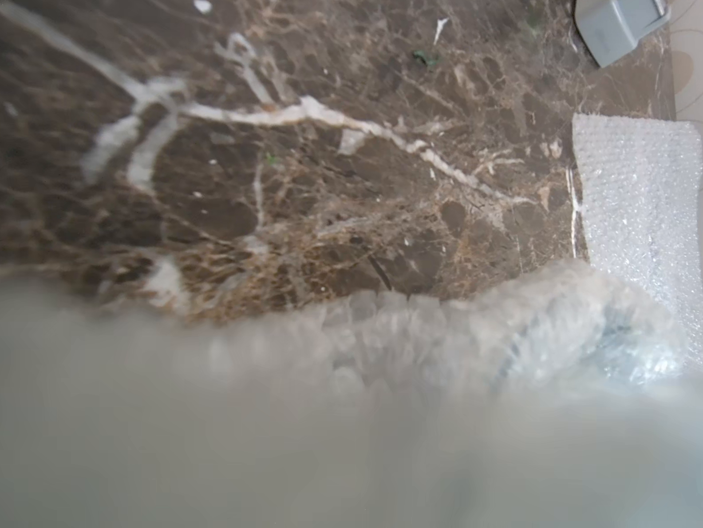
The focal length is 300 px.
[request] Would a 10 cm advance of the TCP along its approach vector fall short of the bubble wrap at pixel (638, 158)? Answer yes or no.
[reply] yes
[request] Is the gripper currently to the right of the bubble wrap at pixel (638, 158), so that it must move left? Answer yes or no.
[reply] no
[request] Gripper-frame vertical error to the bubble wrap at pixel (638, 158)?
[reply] up 4.4 cm
